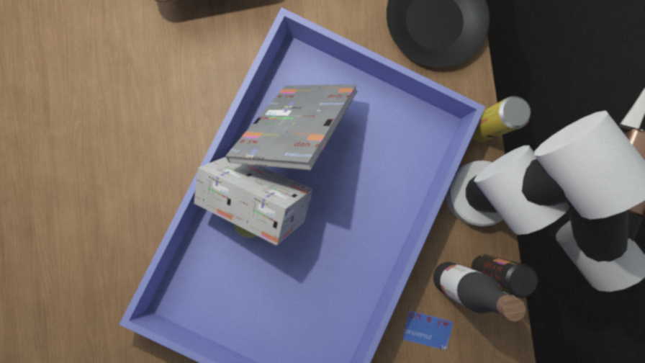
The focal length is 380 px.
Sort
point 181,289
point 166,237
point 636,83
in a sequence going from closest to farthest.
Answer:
point 166,237 < point 181,289 < point 636,83

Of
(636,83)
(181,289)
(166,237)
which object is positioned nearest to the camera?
(166,237)

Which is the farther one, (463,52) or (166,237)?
(463,52)

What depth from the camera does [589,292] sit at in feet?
3.276

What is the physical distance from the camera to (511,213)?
56.7cm

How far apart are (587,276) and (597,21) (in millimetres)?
600

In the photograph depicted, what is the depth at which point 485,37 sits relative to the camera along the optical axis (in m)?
0.745

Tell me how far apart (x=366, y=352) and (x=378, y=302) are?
0.098 metres

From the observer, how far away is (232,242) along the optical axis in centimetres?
71.5

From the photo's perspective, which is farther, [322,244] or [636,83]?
[636,83]

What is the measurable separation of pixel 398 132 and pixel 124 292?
58.9 centimetres

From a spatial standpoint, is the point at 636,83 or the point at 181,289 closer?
the point at 181,289

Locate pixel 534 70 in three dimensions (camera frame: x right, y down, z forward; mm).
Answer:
(617, -322, 1120)

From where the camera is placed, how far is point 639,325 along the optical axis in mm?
854

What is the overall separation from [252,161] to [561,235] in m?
0.544

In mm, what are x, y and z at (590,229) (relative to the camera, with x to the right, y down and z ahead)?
(382, 68, 549)

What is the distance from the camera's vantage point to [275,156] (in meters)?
0.562

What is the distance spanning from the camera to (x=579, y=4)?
0.922 meters

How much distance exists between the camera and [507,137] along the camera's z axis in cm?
130.2

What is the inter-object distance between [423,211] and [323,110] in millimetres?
262

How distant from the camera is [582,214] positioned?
49.4 centimetres

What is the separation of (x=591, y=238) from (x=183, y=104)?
2.363 ft

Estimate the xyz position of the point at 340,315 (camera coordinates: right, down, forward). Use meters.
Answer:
(0.033, 0.249, 0.715)
